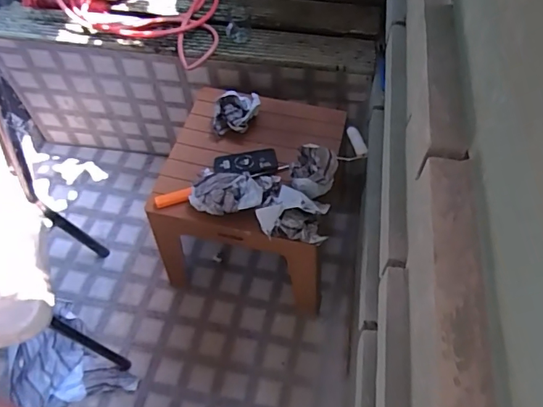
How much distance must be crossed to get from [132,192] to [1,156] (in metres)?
0.669

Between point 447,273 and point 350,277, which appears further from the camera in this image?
point 350,277

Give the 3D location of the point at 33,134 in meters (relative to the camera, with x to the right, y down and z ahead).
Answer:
(-0.854, -0.256, 1.796)

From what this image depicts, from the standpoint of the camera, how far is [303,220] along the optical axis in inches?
44.99

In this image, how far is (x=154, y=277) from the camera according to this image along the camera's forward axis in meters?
1.627

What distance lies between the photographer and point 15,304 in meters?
1.064

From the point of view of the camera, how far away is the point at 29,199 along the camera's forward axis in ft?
4.055

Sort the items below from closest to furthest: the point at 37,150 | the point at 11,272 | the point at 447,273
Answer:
the point at 447,273
the point at 11,272
the point at 37,150

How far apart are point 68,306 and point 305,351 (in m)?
0.748

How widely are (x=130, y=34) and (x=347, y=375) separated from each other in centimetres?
120.0

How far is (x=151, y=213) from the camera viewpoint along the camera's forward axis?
4.112ft

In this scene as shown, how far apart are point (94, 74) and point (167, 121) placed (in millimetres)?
284

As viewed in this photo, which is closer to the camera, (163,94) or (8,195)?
(8,195)

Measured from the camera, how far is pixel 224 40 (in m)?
1.442

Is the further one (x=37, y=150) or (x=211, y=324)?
(x=37, y=150)

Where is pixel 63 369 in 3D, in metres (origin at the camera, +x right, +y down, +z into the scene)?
(-0.579, 0.464, 1.441)

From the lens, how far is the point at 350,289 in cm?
161.0

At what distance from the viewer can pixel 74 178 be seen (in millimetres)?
1837

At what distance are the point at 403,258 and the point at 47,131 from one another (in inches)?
59.02

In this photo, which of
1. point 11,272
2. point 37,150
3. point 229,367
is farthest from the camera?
point 37,150

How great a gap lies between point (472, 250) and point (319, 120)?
0.965m

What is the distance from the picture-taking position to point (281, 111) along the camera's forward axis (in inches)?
54.62

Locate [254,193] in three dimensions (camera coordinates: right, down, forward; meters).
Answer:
(-0.039, -0.027, 1.187)
